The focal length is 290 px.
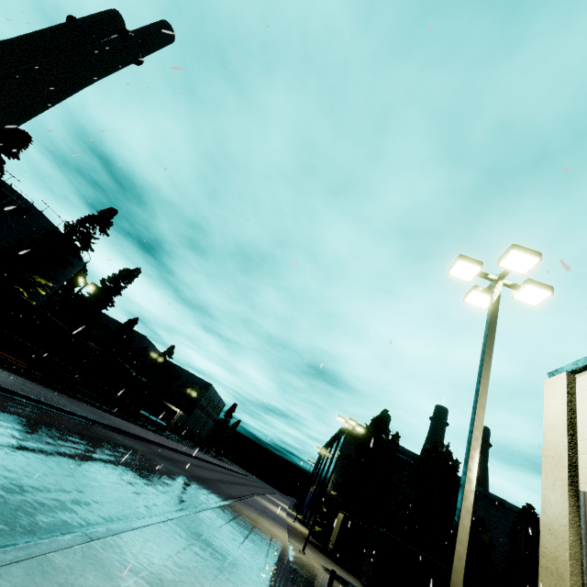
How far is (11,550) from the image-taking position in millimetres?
4652

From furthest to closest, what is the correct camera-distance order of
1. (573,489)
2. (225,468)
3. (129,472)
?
(225,468) > (129,472) > (573,489)

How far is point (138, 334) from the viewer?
74562mm

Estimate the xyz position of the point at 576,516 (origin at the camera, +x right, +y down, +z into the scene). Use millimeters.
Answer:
(5137, 4054, 5328)

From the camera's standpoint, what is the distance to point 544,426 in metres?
6.79

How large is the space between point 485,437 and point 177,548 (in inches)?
2423

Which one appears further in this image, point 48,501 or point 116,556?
point 48,501

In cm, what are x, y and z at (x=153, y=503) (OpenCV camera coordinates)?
(-596, 893, 1250)

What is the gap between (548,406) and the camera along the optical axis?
690 centimetres

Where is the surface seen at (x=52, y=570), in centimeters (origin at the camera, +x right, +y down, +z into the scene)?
(-394, 454, 480)

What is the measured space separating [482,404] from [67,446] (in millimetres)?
16240

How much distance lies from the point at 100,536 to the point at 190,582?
2.44 meters

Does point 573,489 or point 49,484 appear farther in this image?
point 49,484

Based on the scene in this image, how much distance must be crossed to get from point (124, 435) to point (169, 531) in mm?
20523

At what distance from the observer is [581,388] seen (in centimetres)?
650

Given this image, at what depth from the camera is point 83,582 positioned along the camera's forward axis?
496 cm

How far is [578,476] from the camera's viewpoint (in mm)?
5680

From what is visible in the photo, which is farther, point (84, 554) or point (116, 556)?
point (116, 556)

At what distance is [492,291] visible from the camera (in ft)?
26.2

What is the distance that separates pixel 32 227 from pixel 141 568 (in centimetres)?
4042

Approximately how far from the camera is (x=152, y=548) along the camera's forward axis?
769 cm

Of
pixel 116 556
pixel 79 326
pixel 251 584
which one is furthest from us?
pixel 79 326

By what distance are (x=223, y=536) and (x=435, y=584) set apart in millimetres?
10228
